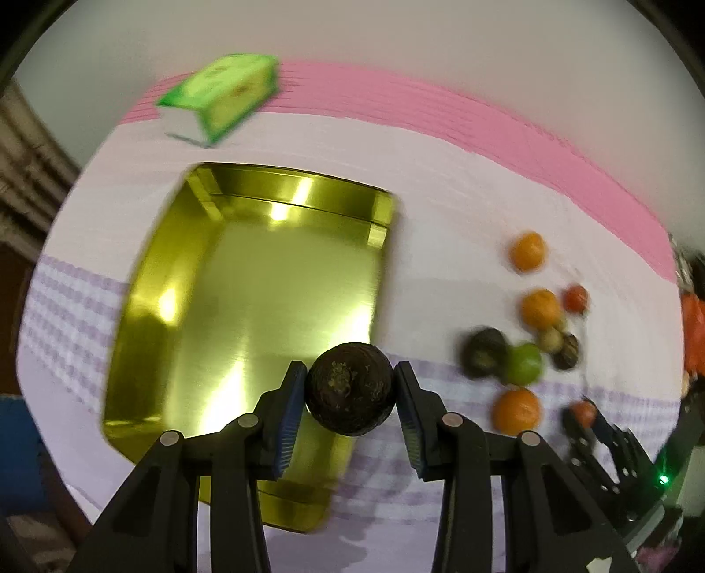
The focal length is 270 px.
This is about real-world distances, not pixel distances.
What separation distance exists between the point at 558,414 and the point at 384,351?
7.21 inches

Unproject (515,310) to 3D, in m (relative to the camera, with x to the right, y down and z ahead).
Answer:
(0.143, 0.010, 0.206)

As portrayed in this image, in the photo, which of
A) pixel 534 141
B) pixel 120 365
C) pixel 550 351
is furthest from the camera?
pixel 534 141

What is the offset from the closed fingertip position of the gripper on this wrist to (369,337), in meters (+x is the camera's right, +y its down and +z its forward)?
(0.013, -0.007, 0.059)

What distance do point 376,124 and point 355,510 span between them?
0.358 meters

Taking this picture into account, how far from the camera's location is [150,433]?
0.502ft

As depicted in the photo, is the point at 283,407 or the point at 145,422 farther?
the point at 145,422

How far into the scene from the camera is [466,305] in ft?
0.665

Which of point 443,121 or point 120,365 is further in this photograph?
point 443,121

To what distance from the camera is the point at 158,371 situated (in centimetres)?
16.8

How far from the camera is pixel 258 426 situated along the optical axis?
75 mm

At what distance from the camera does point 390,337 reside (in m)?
0.191

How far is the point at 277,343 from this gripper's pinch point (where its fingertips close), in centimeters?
7.4

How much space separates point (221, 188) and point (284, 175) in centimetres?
6.6

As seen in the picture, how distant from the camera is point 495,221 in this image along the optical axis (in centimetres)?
22.9

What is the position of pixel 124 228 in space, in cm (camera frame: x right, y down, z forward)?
(-23.0, -7.1, 19.8)

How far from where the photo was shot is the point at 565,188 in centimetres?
25.8

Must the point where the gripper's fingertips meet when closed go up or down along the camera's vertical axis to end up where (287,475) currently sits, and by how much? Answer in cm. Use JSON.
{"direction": "down", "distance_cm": 8.9}

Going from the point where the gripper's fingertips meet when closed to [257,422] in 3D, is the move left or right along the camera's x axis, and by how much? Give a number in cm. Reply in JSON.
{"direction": "left", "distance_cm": 2.9}

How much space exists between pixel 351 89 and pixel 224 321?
0.310 metres

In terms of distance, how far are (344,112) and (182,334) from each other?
27.9cm

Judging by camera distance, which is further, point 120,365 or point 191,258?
point 191,258

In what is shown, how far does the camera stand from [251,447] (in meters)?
0.069

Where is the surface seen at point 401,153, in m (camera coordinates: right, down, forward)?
(0.051, -0.146, 0.242)

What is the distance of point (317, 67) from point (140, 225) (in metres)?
0.320

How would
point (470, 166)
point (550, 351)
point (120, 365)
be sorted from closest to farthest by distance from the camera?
point (120, 365)
point (550, 351)
point (470, 166)

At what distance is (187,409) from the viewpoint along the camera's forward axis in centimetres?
16.4
